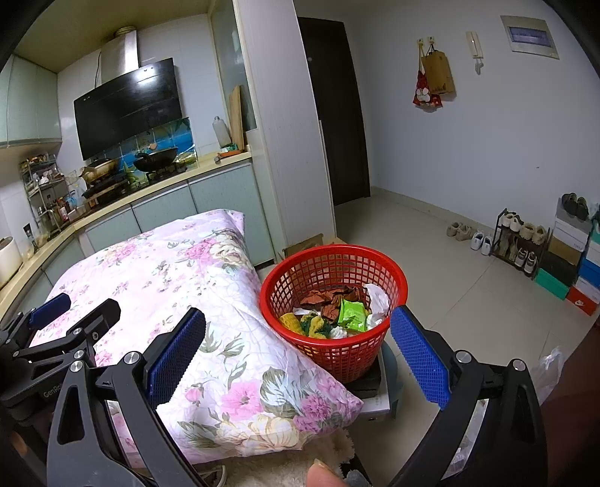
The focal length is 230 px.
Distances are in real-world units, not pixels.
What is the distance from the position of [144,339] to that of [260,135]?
0.972 m

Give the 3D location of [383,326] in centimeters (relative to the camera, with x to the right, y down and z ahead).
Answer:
(9.7, 9.1, 23.7)

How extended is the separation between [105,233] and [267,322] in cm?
130.7

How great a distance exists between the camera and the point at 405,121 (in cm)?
166.5

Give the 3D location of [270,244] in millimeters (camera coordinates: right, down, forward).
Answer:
(-181, -14, 1521)

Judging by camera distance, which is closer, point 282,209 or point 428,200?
point 282,209

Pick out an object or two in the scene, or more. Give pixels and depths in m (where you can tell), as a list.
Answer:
- red mesh basket (334, 270)
- dark door (338, 112): 1.962 m
- white pillar (285, 150): 1.039 m
- green wrapper (353, 315): 0.324 m
- pink floral cloth (180, 285): 0.339 m

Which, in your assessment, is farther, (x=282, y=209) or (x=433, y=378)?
(x=282, y=209)

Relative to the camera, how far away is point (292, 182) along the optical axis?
44.25 inches

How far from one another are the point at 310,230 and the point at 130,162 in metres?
1.456

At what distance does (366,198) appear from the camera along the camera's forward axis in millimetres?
2401

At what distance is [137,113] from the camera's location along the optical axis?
112.8 centimetres

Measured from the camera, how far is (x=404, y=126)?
170.1 cm

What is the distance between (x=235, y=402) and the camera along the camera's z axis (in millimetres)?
166

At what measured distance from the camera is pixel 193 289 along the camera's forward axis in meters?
0.324

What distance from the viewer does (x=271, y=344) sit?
8.96 inches

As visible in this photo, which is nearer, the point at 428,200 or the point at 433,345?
the point at 433,345

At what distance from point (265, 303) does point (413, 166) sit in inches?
81.07
